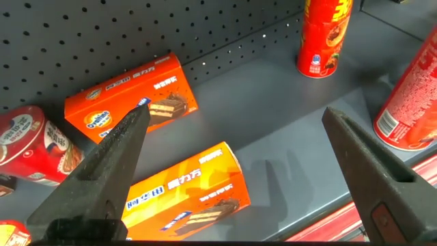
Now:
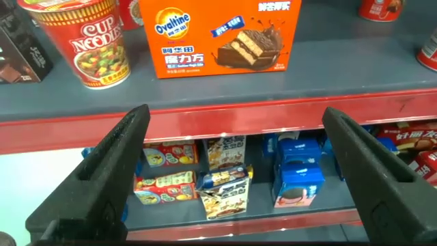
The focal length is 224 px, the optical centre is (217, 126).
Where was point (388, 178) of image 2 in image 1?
on the gripper
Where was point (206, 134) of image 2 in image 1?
out of view
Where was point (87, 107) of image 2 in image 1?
out of view
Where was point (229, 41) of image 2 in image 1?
[180, 224]
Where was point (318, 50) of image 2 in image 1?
[273, 150]
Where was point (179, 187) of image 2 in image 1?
out of view
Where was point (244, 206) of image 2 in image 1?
out of view
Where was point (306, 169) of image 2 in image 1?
hidden
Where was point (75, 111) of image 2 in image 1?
out of view
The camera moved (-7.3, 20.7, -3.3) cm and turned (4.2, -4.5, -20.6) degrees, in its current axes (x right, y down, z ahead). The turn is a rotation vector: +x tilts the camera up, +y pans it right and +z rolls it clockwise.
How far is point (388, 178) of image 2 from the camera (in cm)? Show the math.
In image 1: it moves with the camera, so can't triangulate
Depth ≈ 7.8 cm
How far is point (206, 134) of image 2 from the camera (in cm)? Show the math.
In image 1: out of view, so can't triangulate
Depth ≈ 27.5 cm
